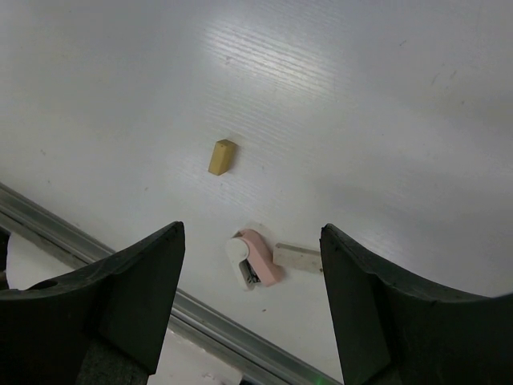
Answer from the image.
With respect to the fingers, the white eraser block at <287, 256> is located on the right.
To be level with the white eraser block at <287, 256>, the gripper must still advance 8 cm.
